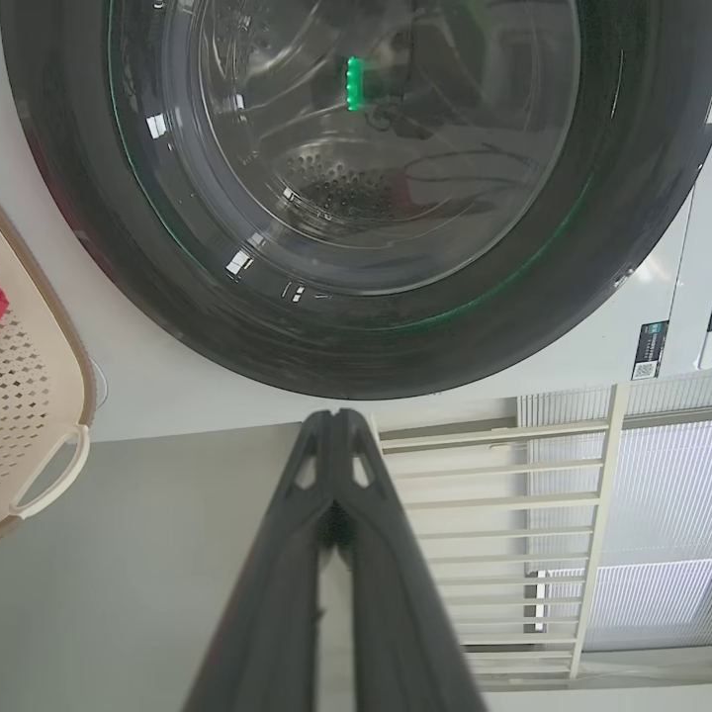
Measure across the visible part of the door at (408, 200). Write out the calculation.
Physical size ≈ 46.4 cm
Endpoints: (58, 200), (683, 200)
Size in pixels = 683 - 58 = 625 px
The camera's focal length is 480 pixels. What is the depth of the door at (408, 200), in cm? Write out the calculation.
Distance = focal length · physical size / size in pixels = 480 · 46.4 / 625 = 35.6 cm
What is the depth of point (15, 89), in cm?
32.4
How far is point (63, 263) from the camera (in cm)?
43.3
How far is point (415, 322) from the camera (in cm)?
44.0
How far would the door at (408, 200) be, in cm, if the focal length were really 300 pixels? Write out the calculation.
Distance = focal length · physical size / size in pixels = 300 · 46.4 / 625 = 22.3 cm
